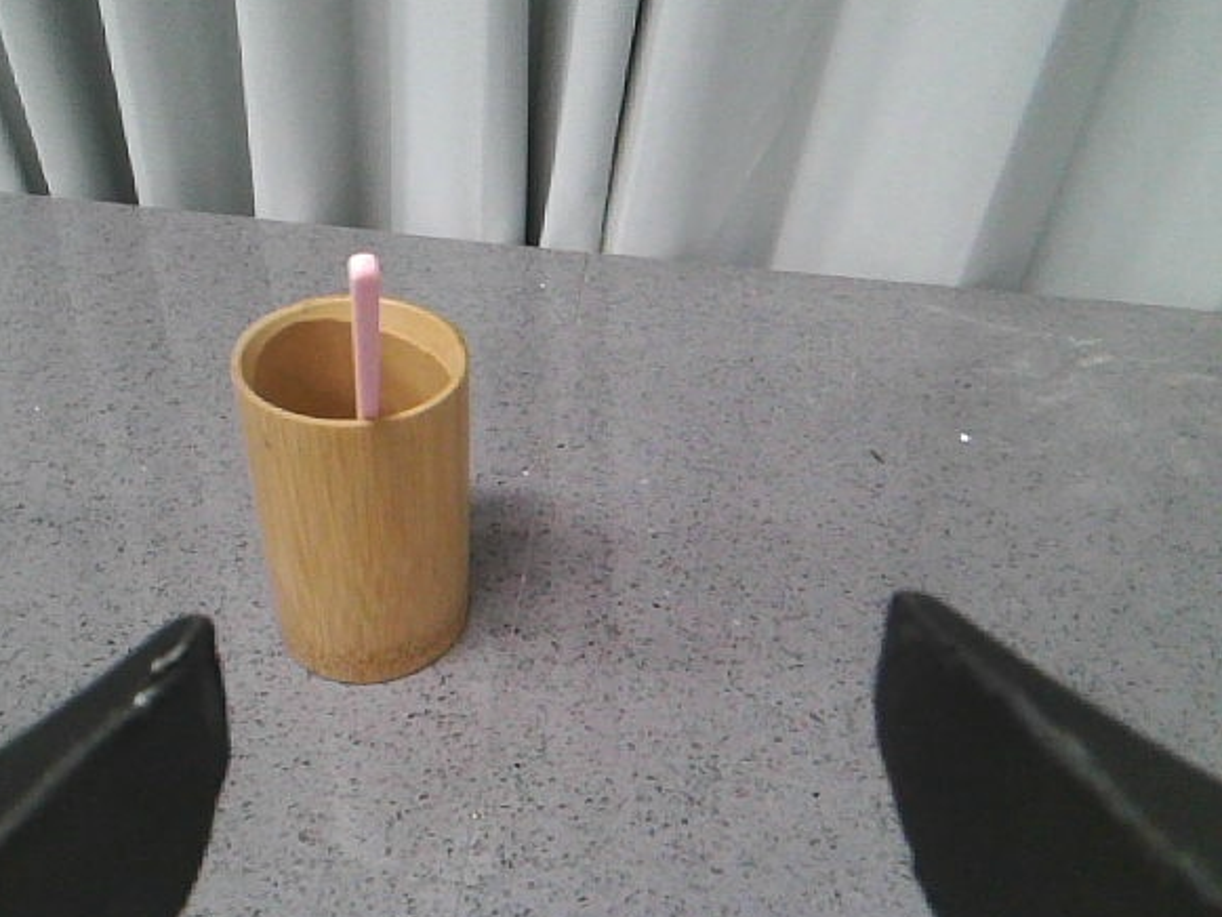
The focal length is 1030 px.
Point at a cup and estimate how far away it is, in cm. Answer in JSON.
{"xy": [362, 497], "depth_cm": 34.4}
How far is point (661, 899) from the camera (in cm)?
34.3
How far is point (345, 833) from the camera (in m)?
0.355
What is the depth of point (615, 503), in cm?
49.7
